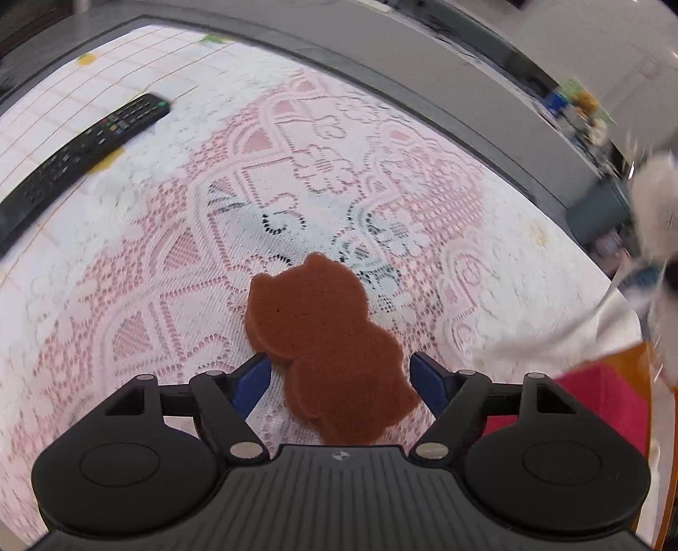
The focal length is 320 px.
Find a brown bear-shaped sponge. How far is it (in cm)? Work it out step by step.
Pixel: (326, 338)
Edge pixels: (283, 377), (375, 323)
Span in pixels = sqrt((375 - 283)^2 + (377 - 323)^2) = 107 px
Actual span ≈ 6.3 cm
Depth = focal length * actual span / span in pixels = 320 * 6.3 / 107 = 18.8 cm
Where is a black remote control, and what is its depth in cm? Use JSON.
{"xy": [85, 153], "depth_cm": 18.4}
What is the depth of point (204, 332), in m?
0.181
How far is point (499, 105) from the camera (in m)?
1.170
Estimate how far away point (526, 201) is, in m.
0.406
